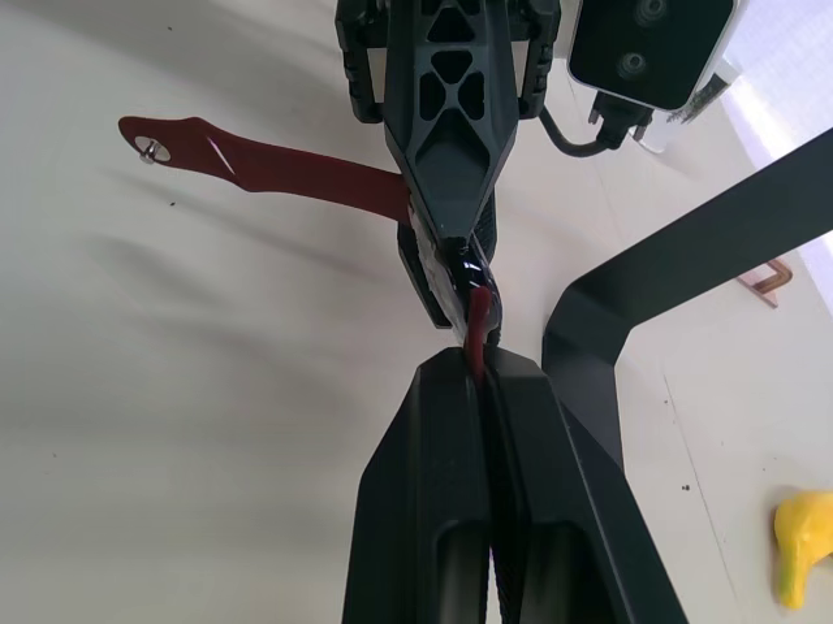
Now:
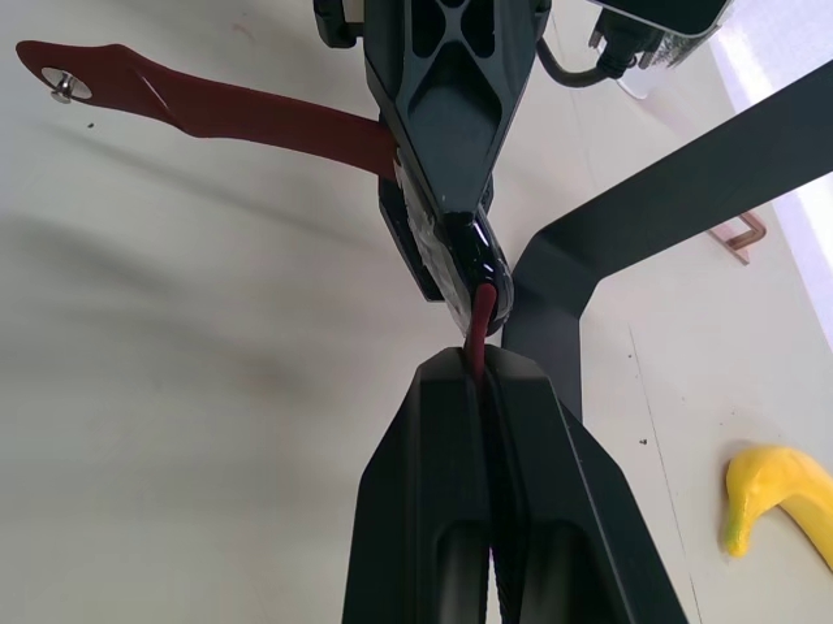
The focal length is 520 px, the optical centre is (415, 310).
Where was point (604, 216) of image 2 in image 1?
[633, 267]
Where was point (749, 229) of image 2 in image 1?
[774, 273]
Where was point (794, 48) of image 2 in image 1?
[805, 101]
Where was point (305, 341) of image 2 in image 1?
[363, 389]
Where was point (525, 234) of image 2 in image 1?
[558, 287]
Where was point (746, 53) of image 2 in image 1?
[758, 107]
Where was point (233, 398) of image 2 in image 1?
[302, 442]
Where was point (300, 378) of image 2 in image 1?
[359, 424]
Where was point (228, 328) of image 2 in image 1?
[295, 378]
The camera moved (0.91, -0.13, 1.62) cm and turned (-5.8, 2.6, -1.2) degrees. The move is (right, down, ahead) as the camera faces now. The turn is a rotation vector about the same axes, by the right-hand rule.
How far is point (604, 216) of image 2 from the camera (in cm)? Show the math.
Match in image 1: (633, 267)
Lens distortion: small
With the camera's turn undone = (633, 267) rotated by (5.8, -2.6, 1.2) degrees = (610, 219)
Parallax in x = 610 - 604 = 6 px, too small to triangulate
Depth ≈ 23.4 cm
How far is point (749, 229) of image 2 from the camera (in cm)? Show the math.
Match in image 1: (774, 273)
Lens distortion: small
With the camera's turn undone = (774, 273) rotated by (5.8, -2.6, 1.2) degrees = (745, 229)
Parallax in x = 745 - 749 = -4 px, too small to triangulate
Depth ≈ 46.1 cm
